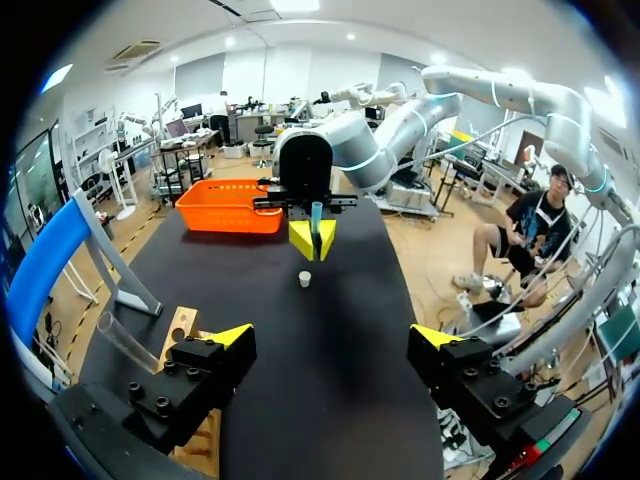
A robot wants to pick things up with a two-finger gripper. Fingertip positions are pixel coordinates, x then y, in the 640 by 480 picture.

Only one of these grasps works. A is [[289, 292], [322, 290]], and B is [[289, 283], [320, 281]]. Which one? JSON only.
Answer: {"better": "B", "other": "misses"}

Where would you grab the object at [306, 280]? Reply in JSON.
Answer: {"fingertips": [[294, 282], [315, 282]]}

